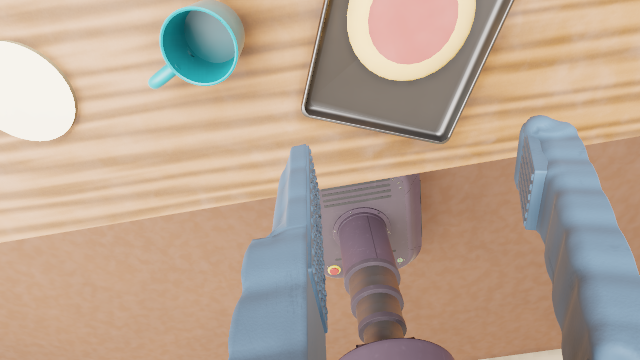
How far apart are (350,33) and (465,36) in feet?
0.349

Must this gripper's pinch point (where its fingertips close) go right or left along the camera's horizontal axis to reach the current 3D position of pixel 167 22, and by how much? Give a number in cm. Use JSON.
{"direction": "left", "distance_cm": 11.2}

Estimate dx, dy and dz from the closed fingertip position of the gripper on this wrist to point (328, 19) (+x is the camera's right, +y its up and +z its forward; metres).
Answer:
(0.010, 0.140, 0.129)

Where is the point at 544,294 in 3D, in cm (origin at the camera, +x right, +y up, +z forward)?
(108.5, -55.4, 178.6)

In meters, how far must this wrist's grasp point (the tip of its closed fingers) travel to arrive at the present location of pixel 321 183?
0.229

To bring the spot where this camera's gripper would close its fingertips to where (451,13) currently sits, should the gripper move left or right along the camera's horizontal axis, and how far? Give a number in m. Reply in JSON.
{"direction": "right", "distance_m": 0.118}

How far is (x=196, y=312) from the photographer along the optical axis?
1758 millimetres

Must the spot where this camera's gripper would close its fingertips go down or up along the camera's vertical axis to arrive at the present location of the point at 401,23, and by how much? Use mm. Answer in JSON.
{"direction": "up", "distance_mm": 134}

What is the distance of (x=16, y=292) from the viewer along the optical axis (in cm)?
163.8

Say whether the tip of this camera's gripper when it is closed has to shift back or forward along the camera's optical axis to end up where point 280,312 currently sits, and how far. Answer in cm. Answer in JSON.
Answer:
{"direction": "back", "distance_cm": 10.1}

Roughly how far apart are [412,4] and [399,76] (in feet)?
0.211

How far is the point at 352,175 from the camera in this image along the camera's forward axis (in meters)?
0.428

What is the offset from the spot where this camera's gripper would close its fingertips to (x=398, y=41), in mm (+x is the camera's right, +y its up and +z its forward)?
(74, 121, 132)

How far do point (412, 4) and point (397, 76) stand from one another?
0.064 meters

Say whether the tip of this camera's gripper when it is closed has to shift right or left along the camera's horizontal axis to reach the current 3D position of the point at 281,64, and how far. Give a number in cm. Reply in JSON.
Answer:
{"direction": "left", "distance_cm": 3.5}

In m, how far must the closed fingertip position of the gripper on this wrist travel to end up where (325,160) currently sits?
0.213

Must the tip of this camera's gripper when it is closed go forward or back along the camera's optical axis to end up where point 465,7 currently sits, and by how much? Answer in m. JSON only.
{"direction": "forward", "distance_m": 0.122}

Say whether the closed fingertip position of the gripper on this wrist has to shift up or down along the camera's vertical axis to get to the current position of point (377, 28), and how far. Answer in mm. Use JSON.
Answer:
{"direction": "up", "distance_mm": 130}

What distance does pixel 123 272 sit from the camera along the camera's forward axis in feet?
5.242

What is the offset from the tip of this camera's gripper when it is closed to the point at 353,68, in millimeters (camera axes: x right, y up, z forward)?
(35, 103, 154)
